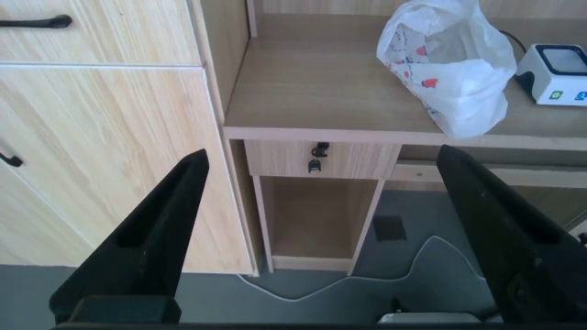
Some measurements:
Range to the cabinet at pixel column 101, row 137? Roughly is fine. Its depth is about 21 inches.
Guess how far the point at column 116, row 201 is from the lens. Roughly is fine. I'd estimate 26 inches.
Give me the range from the camera to the point at column 250, row 51. Roughly is fine. The camera is 26 inches from the point at column 250, row 51.
Depth check: which is nearer the camera, the point at column 139, row 141 or the point at column 391, row 207? The point at column 139, row 141 sits closer.
Please report the distance between the lens and the point at column 426, row 128. Roughly is fine. 20 inches.
how far away is the point at column 427, row 249 from the camera in this shot
Roughly is fine. Its depth is about 42 inches.
